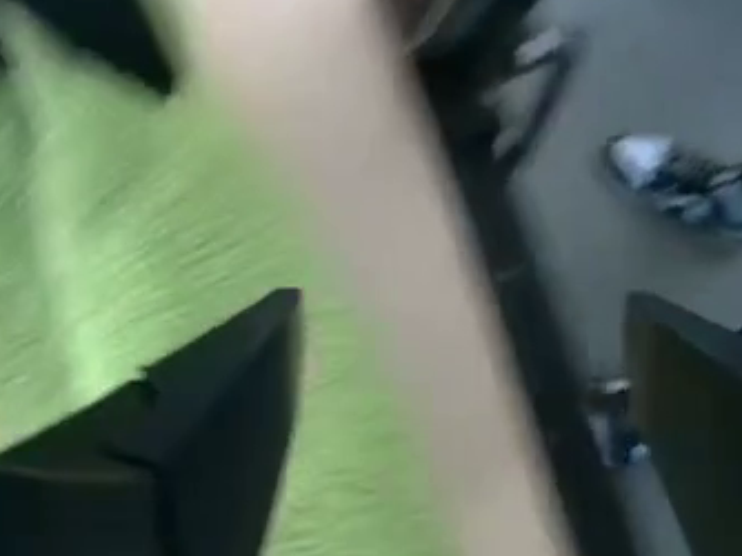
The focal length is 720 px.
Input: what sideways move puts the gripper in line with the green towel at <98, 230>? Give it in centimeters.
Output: left by 8.2
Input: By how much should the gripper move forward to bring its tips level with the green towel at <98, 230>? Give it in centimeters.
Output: 6.2
